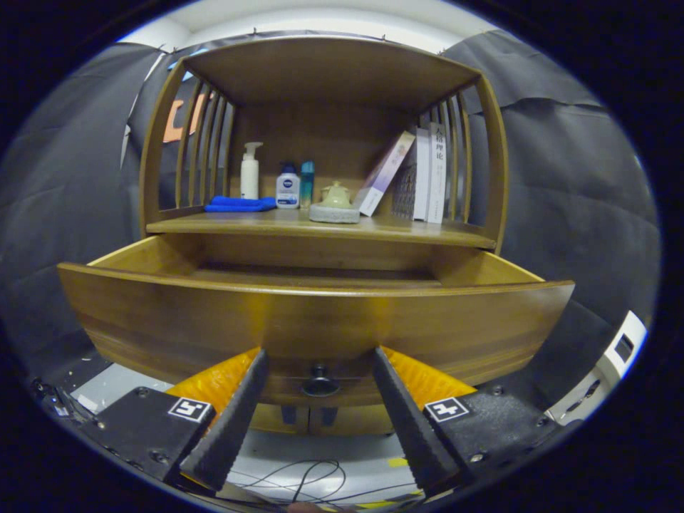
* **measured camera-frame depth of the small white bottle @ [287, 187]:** 21.6 inches
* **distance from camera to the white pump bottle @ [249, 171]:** 19.2 inches
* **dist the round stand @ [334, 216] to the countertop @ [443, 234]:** 6.6 inches
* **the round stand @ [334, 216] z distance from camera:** 12.2 inches
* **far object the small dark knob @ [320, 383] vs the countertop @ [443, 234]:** the countertop
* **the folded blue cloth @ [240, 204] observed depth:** 17.6 inches
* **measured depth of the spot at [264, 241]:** 16.6 inches
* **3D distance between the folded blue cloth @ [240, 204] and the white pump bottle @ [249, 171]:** 4.6 inches
